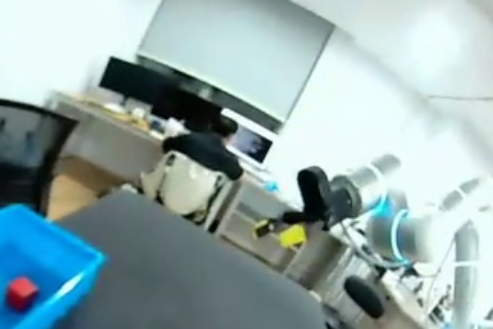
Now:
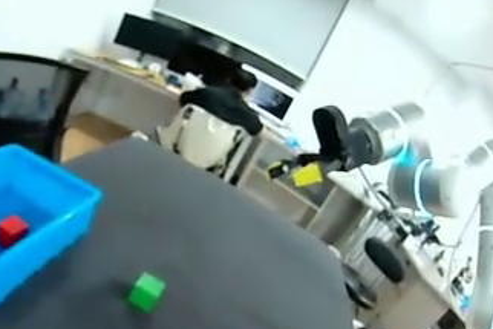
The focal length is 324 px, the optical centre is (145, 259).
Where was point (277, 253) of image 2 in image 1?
[261, 302]
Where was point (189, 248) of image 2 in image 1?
[180, 303]
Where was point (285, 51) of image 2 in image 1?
[264, 93]
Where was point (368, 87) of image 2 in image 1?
[345, 129]
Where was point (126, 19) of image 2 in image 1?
[111, 62]
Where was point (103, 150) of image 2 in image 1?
[97, 206]
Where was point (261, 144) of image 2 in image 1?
[240, 189]
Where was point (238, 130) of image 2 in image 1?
[219, 176]
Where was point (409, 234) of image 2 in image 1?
[388, 270]
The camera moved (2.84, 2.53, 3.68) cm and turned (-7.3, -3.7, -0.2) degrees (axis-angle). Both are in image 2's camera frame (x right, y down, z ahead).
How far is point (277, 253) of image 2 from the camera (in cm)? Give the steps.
Same point in image 1: (261, 302)
Lens distortion: too large to triangulate
Depth ≈ 67.8 cm
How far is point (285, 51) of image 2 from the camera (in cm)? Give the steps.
Same point in image 1: (264, 93)
Lens distortion: too large to triangulate
Depth ≈ 245.9 cm
